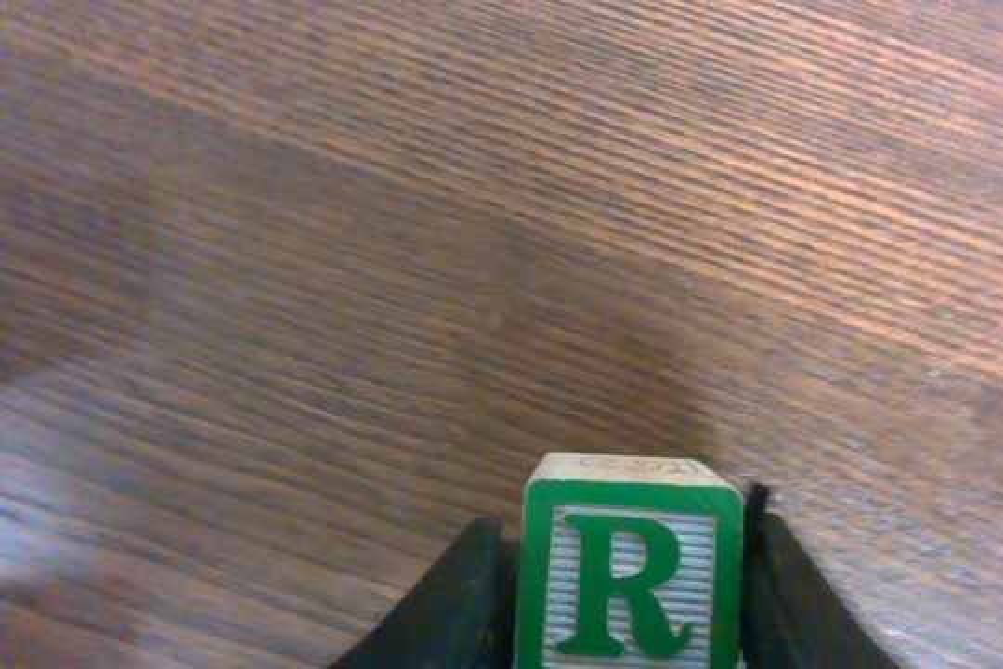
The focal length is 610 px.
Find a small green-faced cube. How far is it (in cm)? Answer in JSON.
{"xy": [634, 519], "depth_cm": 8.0}
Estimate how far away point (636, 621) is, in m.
0.078
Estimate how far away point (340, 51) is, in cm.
12.3
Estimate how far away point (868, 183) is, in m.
0.121
